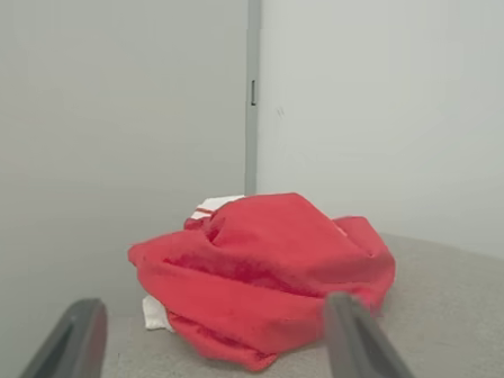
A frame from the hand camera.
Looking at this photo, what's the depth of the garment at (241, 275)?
About 0.38 metres.
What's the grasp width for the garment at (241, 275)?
About 0.12 metres.
